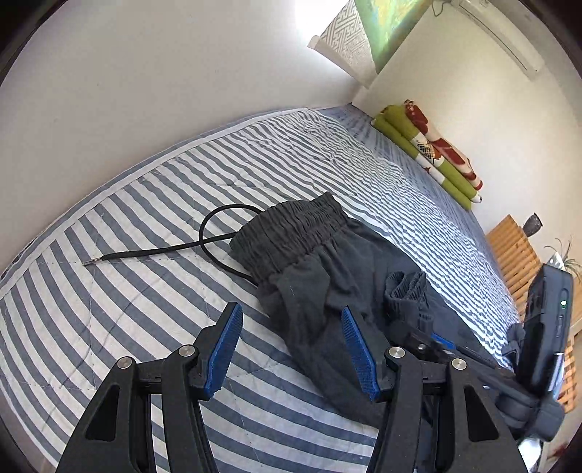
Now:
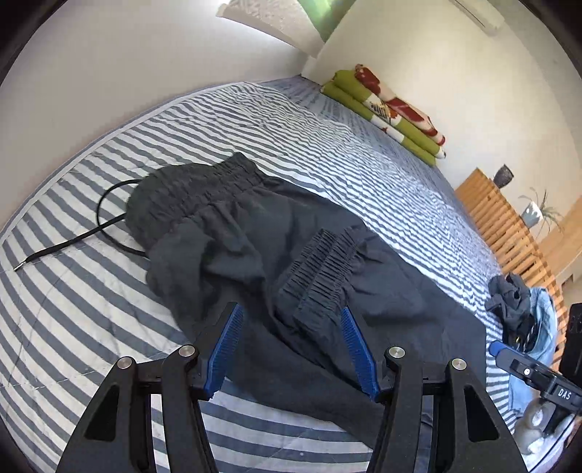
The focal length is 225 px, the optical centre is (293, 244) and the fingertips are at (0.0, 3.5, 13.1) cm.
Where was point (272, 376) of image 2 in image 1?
[354, 391]
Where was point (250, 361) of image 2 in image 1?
[341, 379]
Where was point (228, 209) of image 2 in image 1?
[334, 249]
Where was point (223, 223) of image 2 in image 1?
[334, 262]
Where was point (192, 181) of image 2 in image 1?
[307, 220]
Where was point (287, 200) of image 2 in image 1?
[367, 243]
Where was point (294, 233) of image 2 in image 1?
[375, 274]
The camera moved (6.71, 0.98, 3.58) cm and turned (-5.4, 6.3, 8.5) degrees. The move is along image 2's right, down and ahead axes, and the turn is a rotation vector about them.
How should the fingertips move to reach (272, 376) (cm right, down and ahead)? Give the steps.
Match in image 1: (354, 391)
Lens distortion: too large to triangulate
Estimated depth ≈ 14.3 cm
Right of the camera ≈ -1.5 cm
Down from the camera ≈ 9.5 cm
From the fingertips = (right, down, depth) - fingertips = (-1.5, 9.5, 14.3) - (0.0, 3.5, 13.1) = (-1.5, 6.0, 1.2) cm
If I closed now, would that point be between the fingertips? no
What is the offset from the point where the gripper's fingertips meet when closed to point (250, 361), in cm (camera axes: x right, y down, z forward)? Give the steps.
Match in image 1: (341, 379)
Lens distortion: too large to triangulate
Estimated depth ≈ 14.2 cm
Right of the camera ≈ -3.0 cm
Down from the camera ≈ 8.3 cm
From the fingertips = (right, down, depth) - fingertips = (-3.0, 8.3, 14.2) - (0.0, 3.5, 13.1) = (-3.0, 4.8, 1.1) cm
If I closed now, would that point be between the fingertips? no
